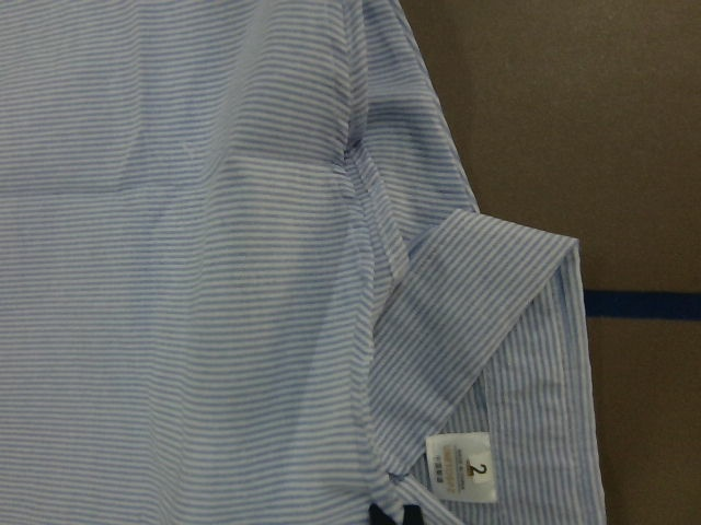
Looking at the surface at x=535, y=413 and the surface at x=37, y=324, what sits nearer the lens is the surface at x=535, y=413.
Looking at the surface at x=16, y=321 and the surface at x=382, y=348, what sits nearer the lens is the surface at x=382, y=348.
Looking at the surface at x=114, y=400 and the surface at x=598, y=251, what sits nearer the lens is the surface at x=598, y=251.
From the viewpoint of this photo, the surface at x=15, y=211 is 23.2 centimeters away.
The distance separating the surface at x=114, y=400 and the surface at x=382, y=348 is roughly 11.9 centimeters.
